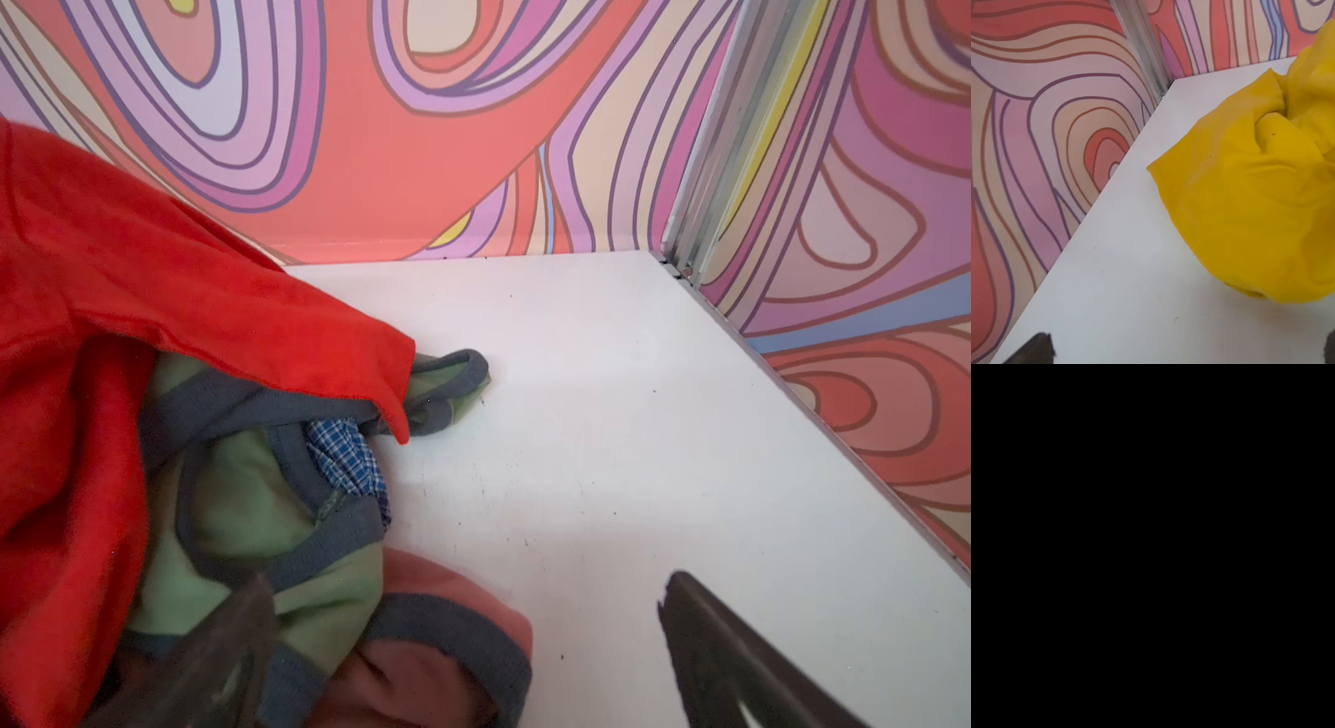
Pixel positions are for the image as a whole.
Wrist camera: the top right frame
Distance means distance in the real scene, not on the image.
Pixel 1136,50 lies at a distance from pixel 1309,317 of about 47 centimeters.
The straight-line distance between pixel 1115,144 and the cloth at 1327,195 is 38 centimeters.
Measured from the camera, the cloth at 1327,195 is 13 centimeters away.
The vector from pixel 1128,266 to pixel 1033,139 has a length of 20 centimeters.
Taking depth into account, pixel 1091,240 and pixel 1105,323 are 10 centimeters apart.
